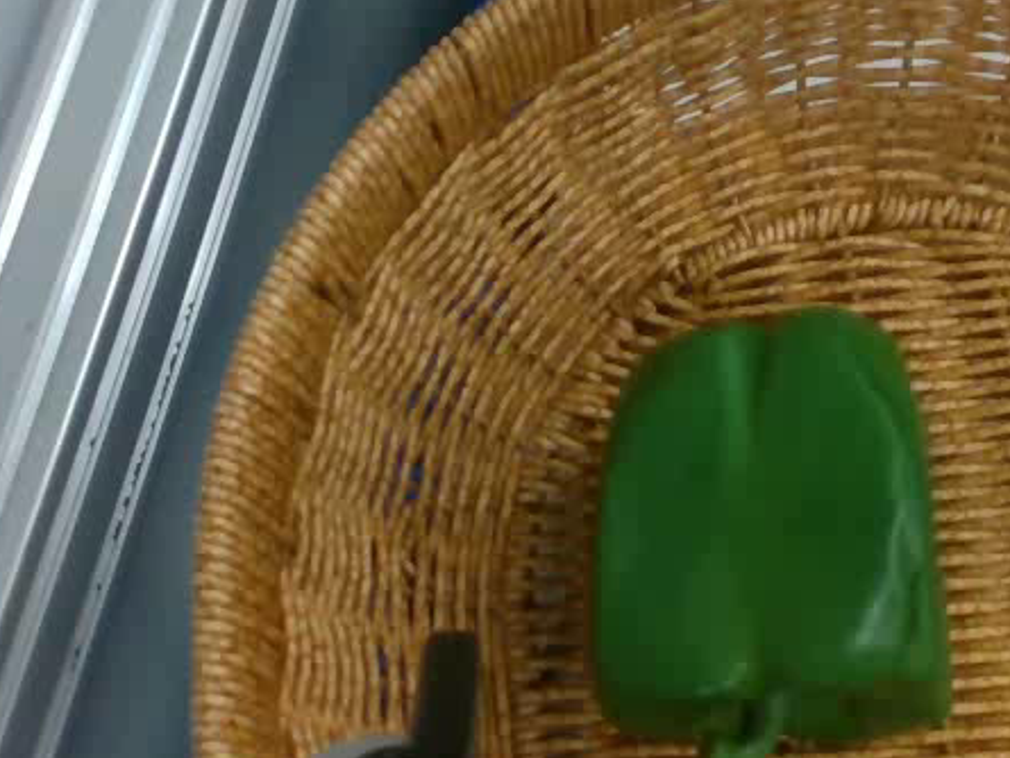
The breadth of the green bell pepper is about 6.1 cm.
